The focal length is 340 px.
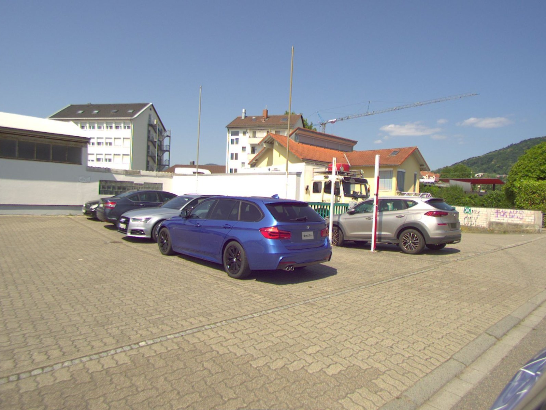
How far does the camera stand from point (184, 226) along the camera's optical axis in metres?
7.22

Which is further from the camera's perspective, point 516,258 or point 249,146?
point 249,146

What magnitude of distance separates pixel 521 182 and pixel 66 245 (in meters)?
25.7

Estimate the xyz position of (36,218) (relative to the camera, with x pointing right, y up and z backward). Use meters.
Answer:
(-9.70, -0.52, -13.49)

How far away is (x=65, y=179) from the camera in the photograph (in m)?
15.3

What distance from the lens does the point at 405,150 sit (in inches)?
1521

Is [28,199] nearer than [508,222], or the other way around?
[28,199]

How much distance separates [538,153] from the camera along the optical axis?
2441 cm

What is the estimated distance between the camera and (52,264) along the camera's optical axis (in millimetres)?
6198

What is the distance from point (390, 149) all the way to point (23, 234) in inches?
1510

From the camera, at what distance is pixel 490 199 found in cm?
3878

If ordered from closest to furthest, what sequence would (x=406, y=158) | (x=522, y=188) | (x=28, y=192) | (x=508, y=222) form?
(x=28, y=192)
(x=508, y=222)
(x=522, y=188)
(x=406, y=158)

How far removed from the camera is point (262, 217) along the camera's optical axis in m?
5.59

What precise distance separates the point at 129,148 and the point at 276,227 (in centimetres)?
6634

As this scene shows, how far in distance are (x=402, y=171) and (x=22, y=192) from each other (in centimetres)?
3512

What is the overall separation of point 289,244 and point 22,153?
14.3 metres

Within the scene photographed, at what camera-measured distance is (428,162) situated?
40.9 metres

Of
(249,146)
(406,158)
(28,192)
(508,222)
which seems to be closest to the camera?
(28,192)

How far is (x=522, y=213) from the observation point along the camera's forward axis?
19.1m

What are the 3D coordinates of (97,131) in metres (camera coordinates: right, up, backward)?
(-35.02, 14.18, -66.02)

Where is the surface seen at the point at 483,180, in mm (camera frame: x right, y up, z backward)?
(31400, 3572, -52055)

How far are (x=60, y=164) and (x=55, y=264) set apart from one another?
430 inches

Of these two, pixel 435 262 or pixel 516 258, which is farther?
pixel 516 258
